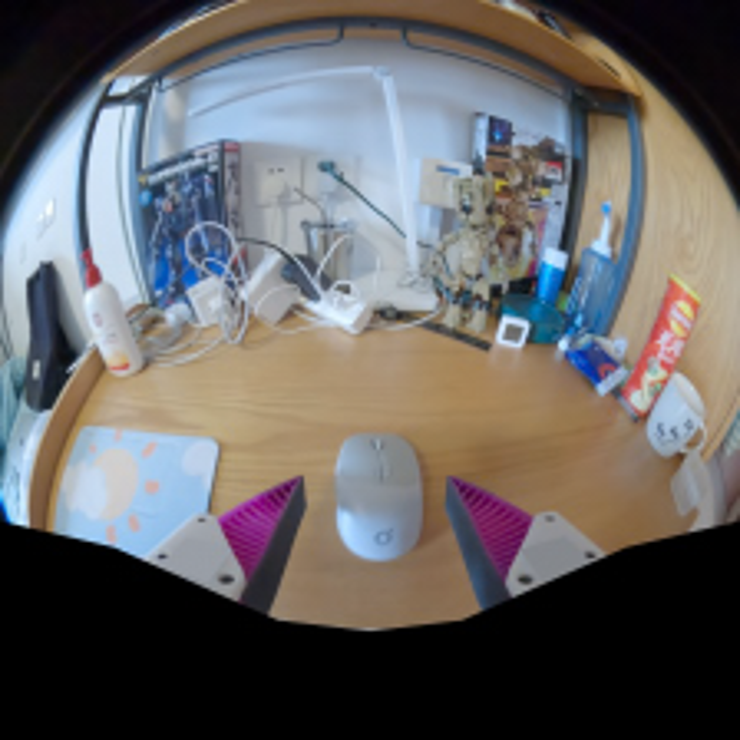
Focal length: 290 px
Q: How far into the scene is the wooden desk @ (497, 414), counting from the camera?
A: ~11.6 in.
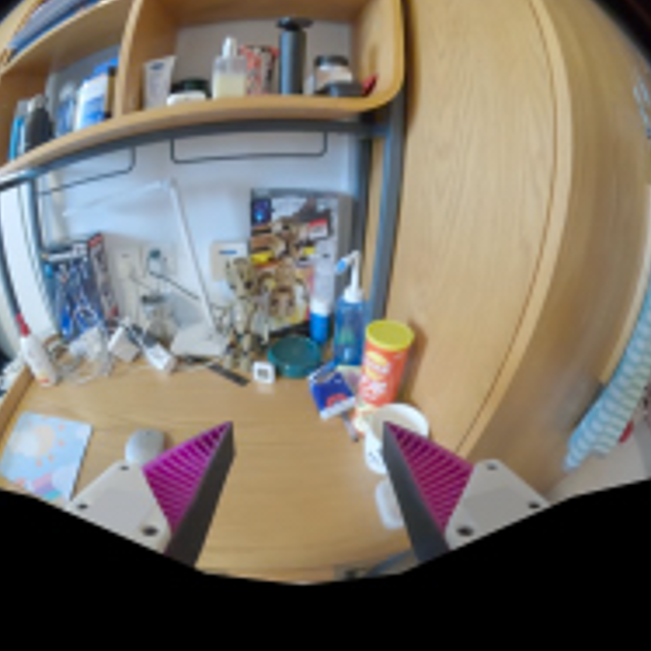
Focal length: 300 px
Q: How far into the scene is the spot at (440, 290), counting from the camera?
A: ~16.1 in.
